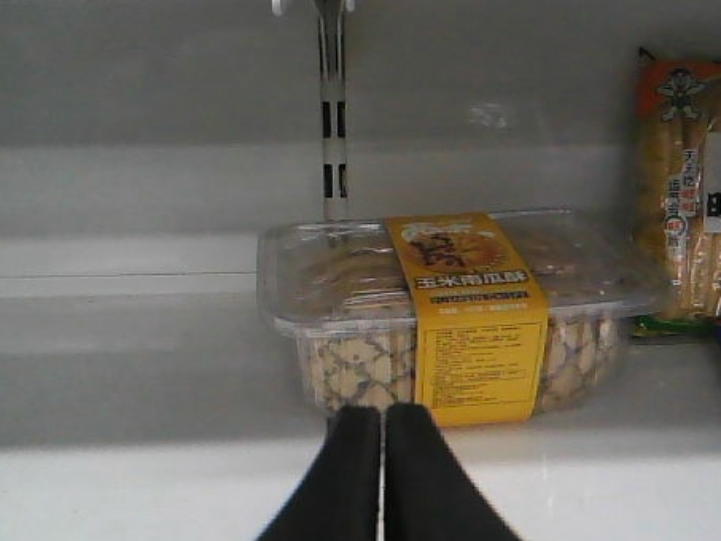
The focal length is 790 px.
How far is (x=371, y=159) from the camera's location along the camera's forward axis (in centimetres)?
60.3

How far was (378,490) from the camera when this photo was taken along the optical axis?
93 mm

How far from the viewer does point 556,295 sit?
433 mm

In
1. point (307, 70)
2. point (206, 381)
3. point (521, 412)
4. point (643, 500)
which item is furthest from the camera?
point (307, 70)

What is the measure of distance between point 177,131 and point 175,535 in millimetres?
309

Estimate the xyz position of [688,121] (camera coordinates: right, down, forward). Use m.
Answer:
(0.227, -0.103, 0.539)

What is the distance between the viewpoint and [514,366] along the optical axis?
1.439 ft

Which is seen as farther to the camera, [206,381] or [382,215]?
[382,215]

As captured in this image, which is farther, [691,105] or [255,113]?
[255,113]

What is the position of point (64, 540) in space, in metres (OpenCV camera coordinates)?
(-0.148, 0.135, 0.400)

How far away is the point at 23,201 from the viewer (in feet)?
2.030

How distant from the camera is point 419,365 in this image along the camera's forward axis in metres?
0.431

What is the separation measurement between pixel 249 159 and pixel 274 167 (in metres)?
0.020

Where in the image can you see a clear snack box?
(460, 309)

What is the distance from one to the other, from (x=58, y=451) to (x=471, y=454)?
24.1 cm

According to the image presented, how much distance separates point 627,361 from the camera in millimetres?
536

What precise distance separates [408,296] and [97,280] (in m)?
0.316

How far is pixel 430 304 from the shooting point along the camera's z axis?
421 mm
